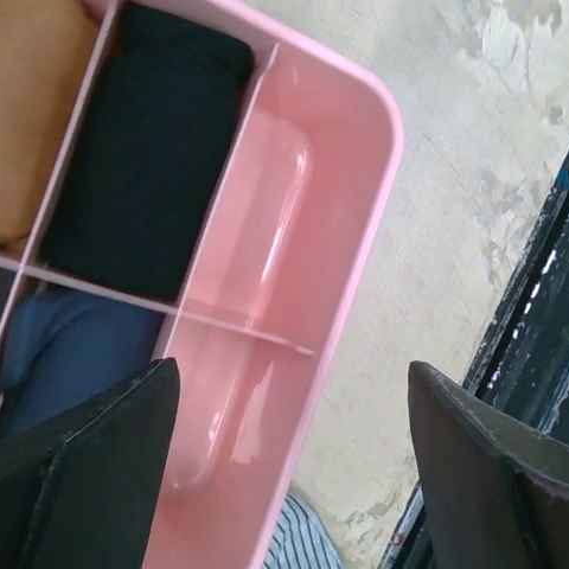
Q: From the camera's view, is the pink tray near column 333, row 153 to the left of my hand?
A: Nope.
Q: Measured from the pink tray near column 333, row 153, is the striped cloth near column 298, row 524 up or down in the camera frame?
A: Down.
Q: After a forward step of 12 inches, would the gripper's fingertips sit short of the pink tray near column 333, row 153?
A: Nope.
